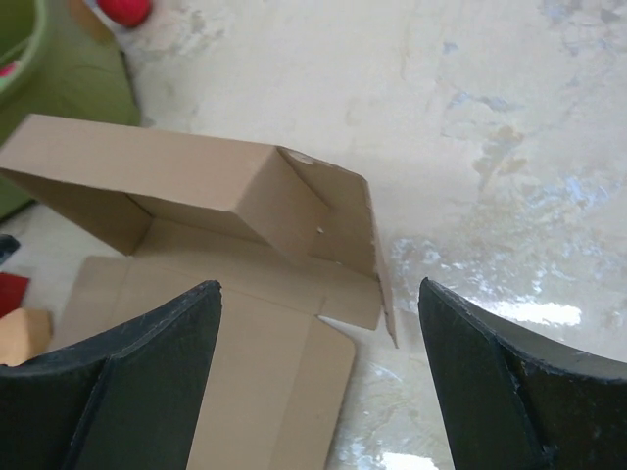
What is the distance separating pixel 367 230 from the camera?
0.29 m

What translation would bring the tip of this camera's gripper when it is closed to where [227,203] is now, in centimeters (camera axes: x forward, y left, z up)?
(7.4, 5.3, 4.0)

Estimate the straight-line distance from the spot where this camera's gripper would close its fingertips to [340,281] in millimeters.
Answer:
246

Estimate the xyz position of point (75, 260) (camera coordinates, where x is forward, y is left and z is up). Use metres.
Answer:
(0.515, 0.331, -0.027)

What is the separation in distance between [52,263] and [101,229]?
0.552 ft

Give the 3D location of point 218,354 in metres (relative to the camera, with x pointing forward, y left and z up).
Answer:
(0.410, 0.109, -0.122)

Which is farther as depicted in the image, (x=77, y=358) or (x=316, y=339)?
(x=316, y=339)

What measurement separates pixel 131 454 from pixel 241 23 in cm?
58.9

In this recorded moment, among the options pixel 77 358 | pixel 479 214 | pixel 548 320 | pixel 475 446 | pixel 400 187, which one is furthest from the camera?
pixel 400 187

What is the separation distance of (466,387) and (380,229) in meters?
0.30

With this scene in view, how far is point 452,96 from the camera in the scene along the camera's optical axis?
414mm

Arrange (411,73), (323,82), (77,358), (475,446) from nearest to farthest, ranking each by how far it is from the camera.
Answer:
(77,358)
(475,446)
(411,73)
(323,82)

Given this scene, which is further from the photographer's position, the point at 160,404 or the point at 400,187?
the point at 400,187

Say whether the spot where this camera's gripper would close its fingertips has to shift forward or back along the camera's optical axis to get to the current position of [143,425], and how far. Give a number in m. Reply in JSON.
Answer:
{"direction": "back", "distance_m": 0.064}

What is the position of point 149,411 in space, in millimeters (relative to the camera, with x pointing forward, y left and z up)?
(88, 39, -39)

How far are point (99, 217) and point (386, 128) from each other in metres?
0.33

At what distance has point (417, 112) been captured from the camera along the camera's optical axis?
0.42 meters

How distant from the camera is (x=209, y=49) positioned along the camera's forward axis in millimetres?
550

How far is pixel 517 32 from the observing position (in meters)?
0.41

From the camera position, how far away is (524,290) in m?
0.34

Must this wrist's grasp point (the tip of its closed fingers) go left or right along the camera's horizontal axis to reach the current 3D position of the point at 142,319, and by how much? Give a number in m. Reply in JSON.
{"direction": "left", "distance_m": 0.045}

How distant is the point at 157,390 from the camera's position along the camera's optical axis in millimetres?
92

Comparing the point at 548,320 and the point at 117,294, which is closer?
the point at 548,320

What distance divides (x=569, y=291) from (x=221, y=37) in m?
0.54

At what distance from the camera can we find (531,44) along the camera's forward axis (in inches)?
15.88

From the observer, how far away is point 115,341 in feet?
0.28

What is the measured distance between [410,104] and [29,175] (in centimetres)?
37.7
